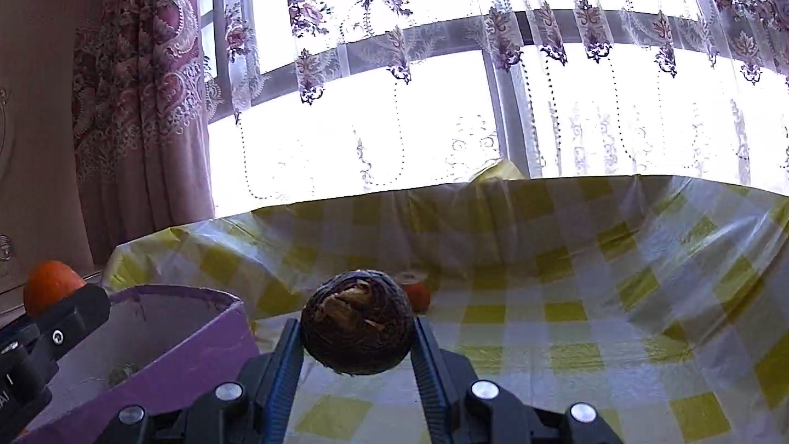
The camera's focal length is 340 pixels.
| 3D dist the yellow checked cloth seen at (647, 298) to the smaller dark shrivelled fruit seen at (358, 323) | 16 in |
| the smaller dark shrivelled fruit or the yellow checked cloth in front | The smaller dark shrivelled fruit |
